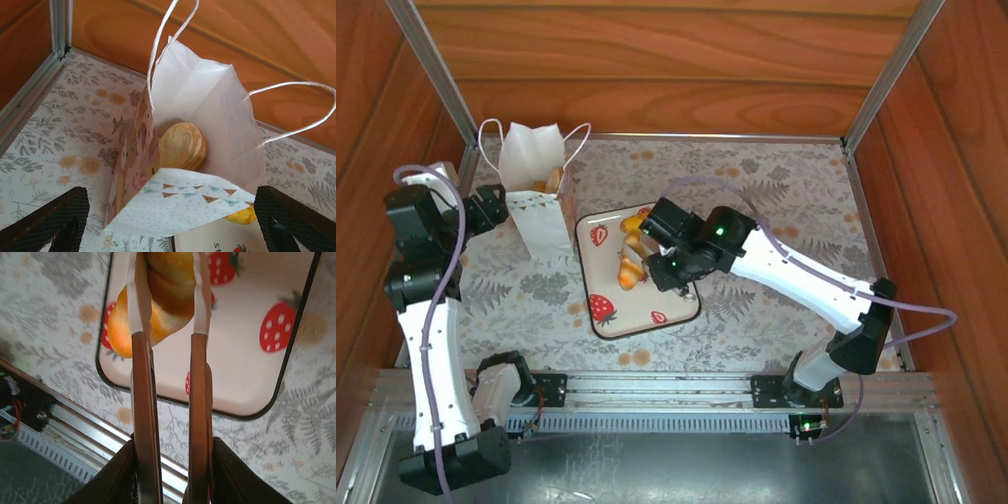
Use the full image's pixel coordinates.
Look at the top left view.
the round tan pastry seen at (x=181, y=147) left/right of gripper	Right
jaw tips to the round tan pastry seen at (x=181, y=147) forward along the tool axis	8 inches
